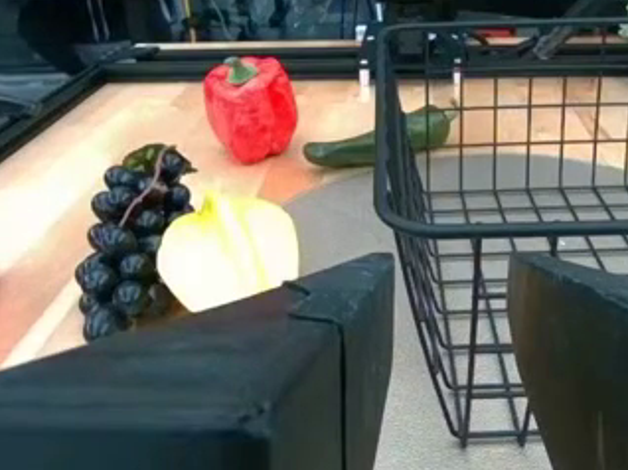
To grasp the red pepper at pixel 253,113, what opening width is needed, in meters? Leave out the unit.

0.074

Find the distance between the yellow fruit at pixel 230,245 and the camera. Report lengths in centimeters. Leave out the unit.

32.9

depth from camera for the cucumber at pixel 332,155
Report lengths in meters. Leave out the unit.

0.526

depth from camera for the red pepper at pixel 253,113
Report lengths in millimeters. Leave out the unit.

535

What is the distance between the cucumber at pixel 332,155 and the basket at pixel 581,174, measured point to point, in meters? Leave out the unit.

0.208

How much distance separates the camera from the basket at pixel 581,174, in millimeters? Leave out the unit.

535

